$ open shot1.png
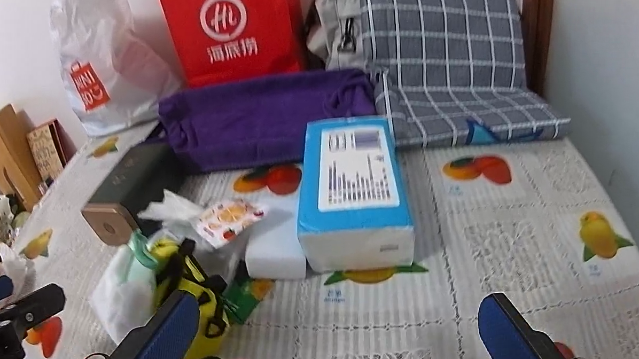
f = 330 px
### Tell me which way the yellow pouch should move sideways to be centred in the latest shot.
right

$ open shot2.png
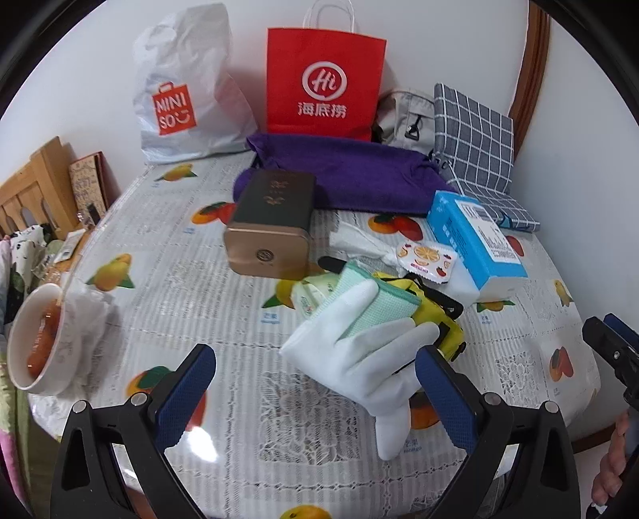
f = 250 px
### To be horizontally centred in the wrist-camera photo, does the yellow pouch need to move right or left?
left

